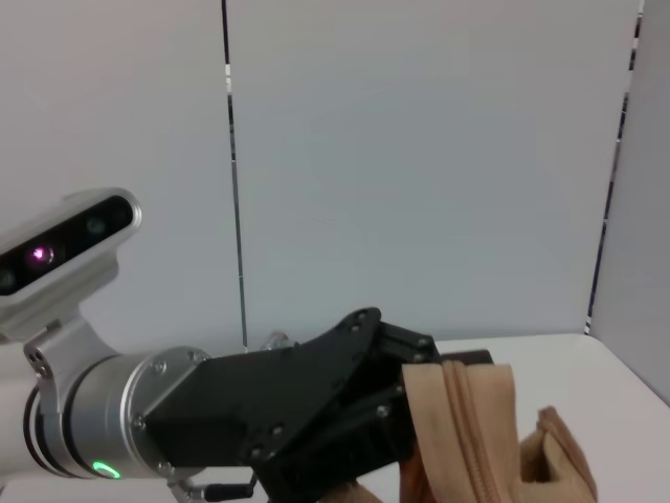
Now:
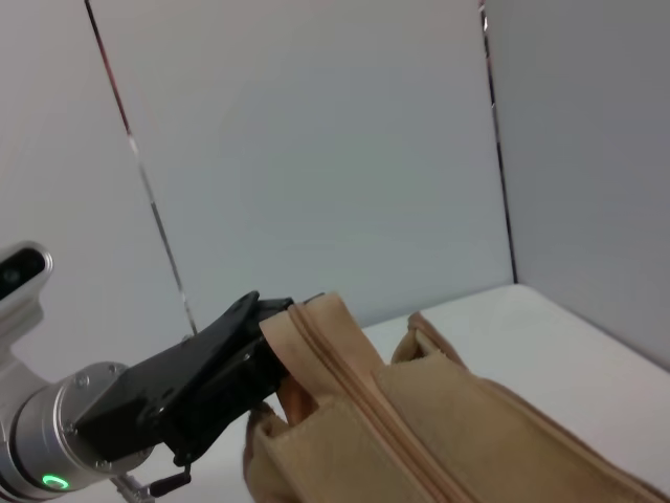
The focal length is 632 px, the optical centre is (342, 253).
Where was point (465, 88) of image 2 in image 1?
[595, 115]
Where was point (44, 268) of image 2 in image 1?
[131, 223]
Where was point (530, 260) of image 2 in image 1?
[613, 315]
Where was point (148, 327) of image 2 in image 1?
[197, 284]
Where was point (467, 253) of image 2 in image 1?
[545, 290]
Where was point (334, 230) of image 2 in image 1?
[413, 231]
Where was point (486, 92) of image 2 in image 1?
[616, 125]
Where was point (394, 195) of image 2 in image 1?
[486, 211]
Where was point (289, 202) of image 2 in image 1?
[374, 192]
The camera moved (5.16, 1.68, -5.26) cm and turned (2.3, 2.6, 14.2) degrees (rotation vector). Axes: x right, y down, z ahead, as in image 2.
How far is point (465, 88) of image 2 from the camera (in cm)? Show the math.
In image 1: (595, 115)
Lens distortion: small
Corrected for the turn = (595, 115) rotated by (-2.3, -2.6, -14.2) degrees = (523, 90)
Parallax in x = 523 - 465 = 58 px
Pixels from centre = 523 - 342 = 181 px
Depth = (focal length · move right - pixels from centre · move ahead) / parallax = (632 · 5.16 - 181 · (-5.26)) / 58 = (3261.12 - (-952.06)) / 58 = 4213.18 / 58 = 72.6 cm
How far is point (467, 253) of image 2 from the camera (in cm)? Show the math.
In image 1: (545, 290)
Lens distortion: small
Corrected for the turn = (545, 290) rotated by (-2.3, -2.6, -14.2) degrees = (520, 268)
Parallax in x = 520 - 467 = 53 px
Pixels from centre = 520 - 342 = 178 px
Depth = (focal length · move right - pixels from centre · move ahead) / parallax = (632 · 5.16 - 178 · (-5.26)) / 53 = (3261.12 - (-936.28)) / 53 = 4197.4 / 53 = 79.2 cm
